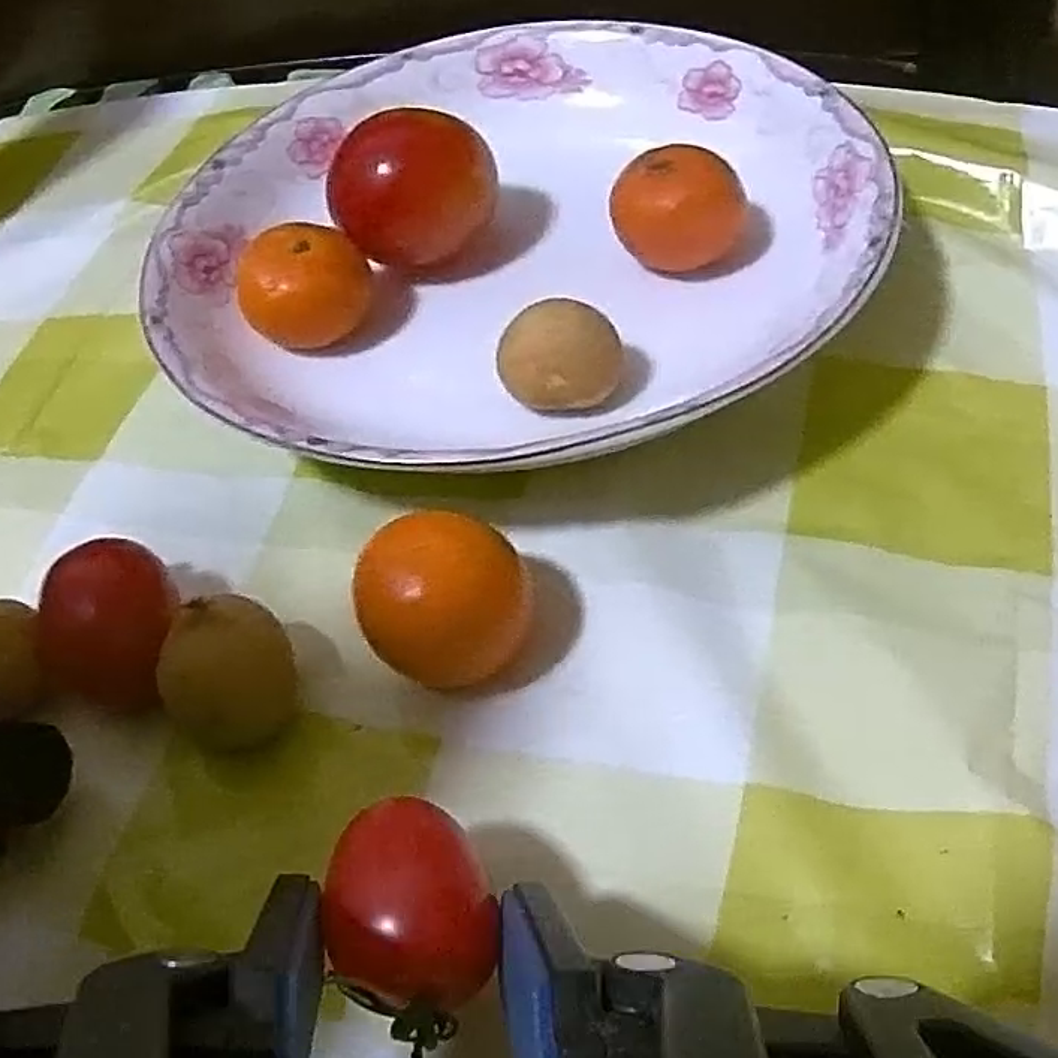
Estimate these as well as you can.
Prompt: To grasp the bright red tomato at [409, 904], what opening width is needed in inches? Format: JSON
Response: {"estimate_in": 1.1}

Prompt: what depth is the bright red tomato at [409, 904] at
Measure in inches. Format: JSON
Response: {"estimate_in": 5.4}

